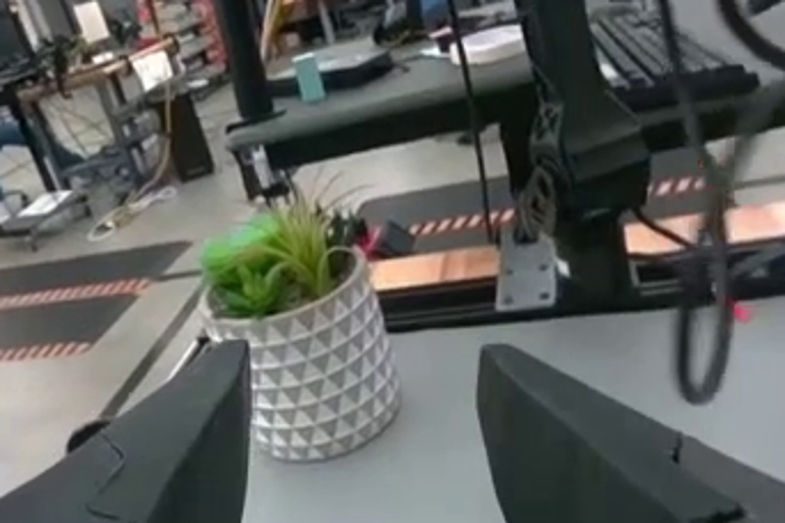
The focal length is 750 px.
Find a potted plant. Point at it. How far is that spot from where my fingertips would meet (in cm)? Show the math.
Where the fingertips would meet: at (369, 372), depth ≈ 11.0 cm
Potted plant: at (290, 301), depth ≈ 51.9 cm
Ahead = object depth - fingertip depth = 51.9 - 11.0 = 40.9 cm
Right of the fingertips ≈ -1.7 cm
Down from the fingertips ≈ 2.2 cm
Total distance = √(ahead² + right² + down²) = √(40.9² + (-1.7)² + 2.2²) = 41.0 cm
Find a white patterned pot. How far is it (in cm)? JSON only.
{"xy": [327, 388], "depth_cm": 51.7}
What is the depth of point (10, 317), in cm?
317.8
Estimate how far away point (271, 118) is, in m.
0.974
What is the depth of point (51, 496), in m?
0.063
